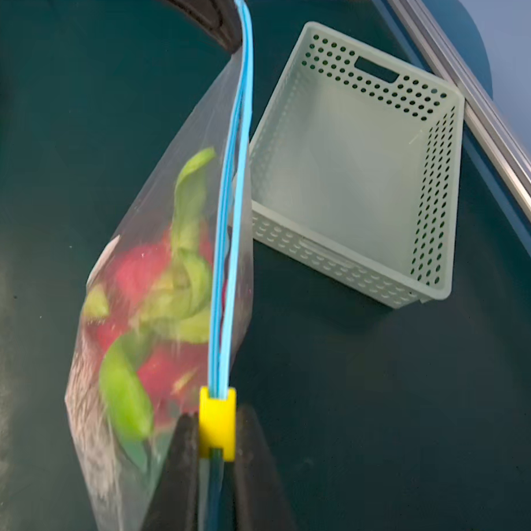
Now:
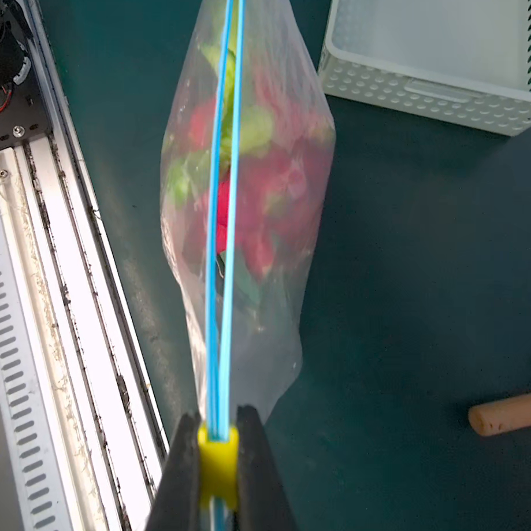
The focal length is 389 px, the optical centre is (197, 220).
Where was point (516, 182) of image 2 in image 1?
[393, 354]
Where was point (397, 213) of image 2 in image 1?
[277, 362]
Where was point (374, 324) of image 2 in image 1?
hidden
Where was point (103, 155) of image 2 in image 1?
[1, 237]
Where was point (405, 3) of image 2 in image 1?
[320, 167]
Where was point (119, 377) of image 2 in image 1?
out of view
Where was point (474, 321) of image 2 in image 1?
[333, 496]
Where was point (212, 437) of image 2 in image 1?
on the gripper
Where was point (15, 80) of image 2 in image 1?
out of view
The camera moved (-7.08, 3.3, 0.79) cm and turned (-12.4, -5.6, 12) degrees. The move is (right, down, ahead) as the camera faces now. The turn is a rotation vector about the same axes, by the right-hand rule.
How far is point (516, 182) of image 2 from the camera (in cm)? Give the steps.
Match in image 1: (393, 354)
Lens distortion: small, but non-square pixels can throw off triangulation
Depth: about 43.8 cm
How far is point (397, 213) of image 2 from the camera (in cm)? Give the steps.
Match in image 1: (277, 362)
Lens distortion: small, but non-square pixels can throw off triangulation
Depth: about 43.0 cm
